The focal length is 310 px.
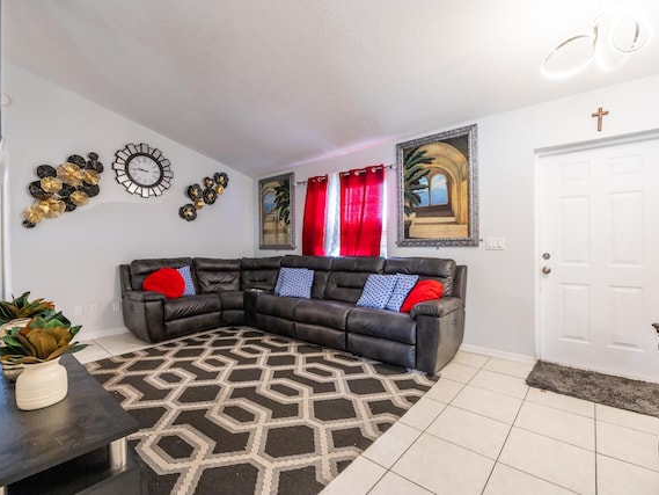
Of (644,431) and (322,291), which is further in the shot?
(322,291)

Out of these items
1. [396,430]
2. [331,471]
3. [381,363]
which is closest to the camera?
[331,471]

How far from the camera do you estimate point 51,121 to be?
11.8 feet

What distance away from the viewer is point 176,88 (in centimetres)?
328

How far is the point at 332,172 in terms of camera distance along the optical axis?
426 cm

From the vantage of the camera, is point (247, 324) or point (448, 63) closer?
point (448, 63)

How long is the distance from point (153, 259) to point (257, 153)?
1990 mm

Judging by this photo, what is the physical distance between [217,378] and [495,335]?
2528 millimetres

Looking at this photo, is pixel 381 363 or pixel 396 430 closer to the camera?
pixel 396 430

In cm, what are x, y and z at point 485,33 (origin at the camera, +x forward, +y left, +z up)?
(201, -106, 144)

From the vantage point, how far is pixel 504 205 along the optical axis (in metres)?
2.83

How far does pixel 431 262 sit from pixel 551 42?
6.35 ft

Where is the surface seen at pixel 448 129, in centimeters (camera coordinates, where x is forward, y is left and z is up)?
(315, -125, 124)

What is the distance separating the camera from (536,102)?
2.62 m

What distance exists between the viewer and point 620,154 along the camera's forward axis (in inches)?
92.8

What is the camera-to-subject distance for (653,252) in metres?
2.23

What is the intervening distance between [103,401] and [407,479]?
4.31 ft

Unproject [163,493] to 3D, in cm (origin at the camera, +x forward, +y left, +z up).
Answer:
(136, 70, -105)

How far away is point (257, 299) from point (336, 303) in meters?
1.09

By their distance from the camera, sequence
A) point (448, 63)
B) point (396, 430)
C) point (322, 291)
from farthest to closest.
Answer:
point (322, 291), point (448, 63), point (396, 430)

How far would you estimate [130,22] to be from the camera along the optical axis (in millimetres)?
2533

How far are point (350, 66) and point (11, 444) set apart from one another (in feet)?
9.22

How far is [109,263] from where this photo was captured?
156 inches
